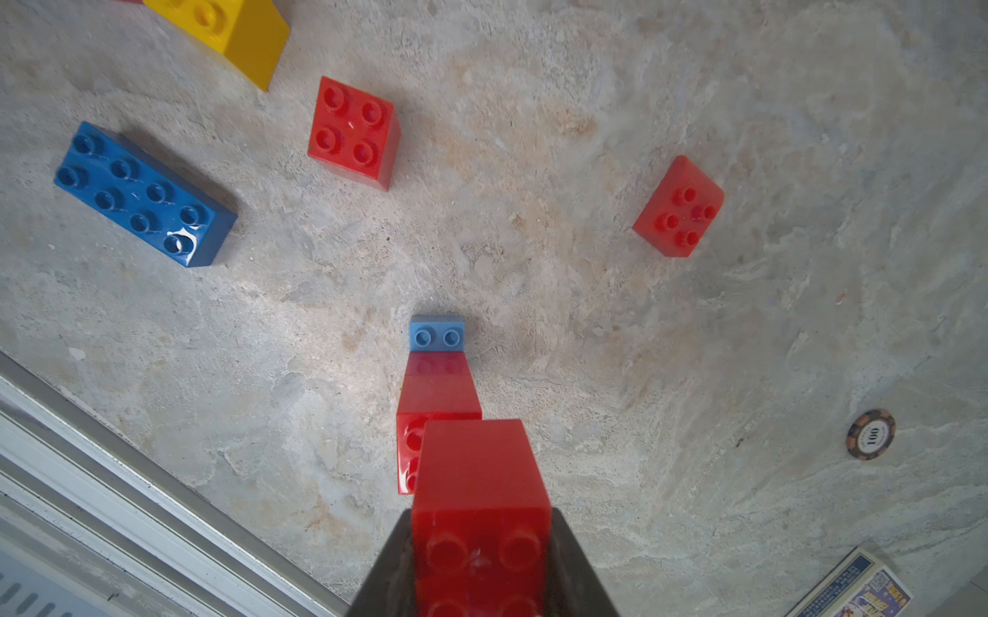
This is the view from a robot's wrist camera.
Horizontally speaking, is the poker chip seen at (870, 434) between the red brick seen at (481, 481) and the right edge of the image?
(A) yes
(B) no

(A)

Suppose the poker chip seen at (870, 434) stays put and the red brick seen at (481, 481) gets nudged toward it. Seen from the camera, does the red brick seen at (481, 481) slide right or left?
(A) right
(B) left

(A)

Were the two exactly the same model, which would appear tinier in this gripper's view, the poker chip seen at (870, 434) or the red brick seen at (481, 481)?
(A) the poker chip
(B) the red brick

(A)

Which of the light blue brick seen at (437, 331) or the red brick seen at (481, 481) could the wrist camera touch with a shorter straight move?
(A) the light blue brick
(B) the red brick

(B)

